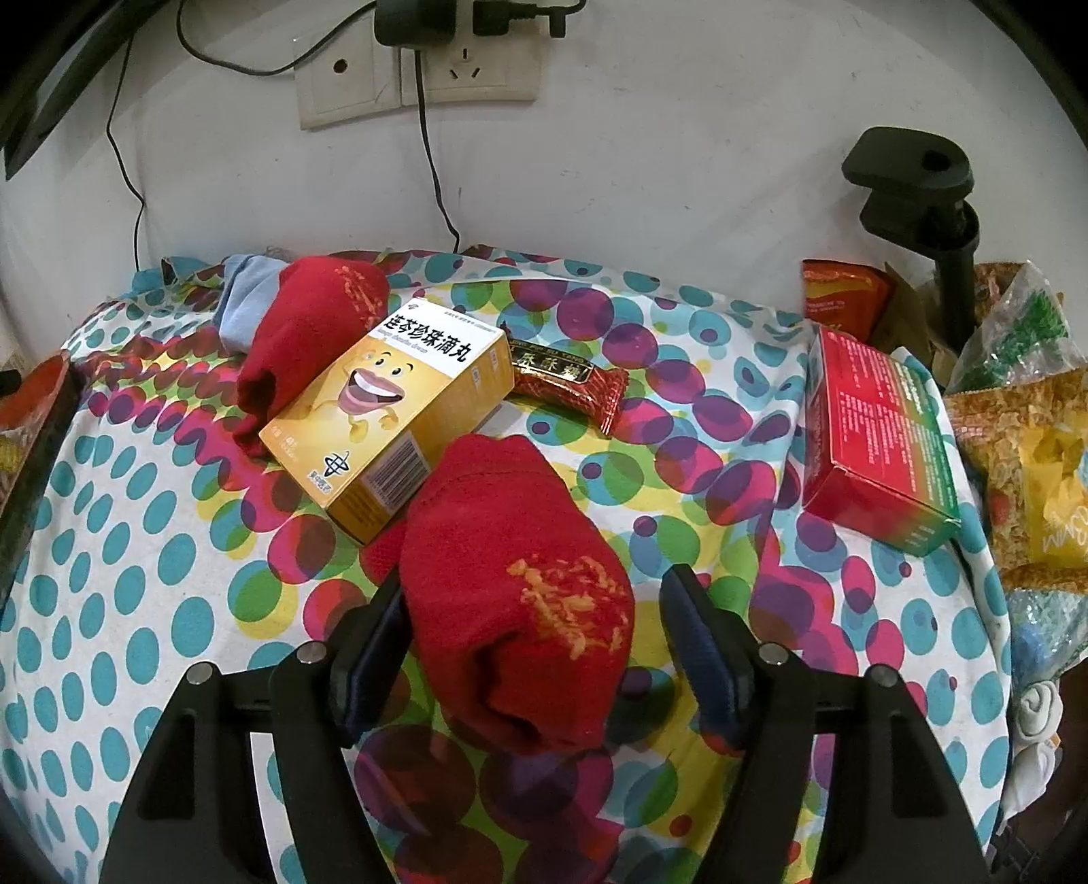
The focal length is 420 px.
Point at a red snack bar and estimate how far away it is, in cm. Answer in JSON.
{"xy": [564, 375], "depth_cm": 16.7}
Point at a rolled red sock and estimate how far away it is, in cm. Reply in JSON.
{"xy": [516, 579], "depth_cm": 7.8}
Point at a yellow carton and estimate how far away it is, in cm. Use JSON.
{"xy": [387, 415], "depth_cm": 12.6}
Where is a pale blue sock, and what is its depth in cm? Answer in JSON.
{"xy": [242, 299], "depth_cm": 18.1}
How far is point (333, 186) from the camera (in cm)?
23.2
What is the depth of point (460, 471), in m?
0.109
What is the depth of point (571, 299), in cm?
20.4
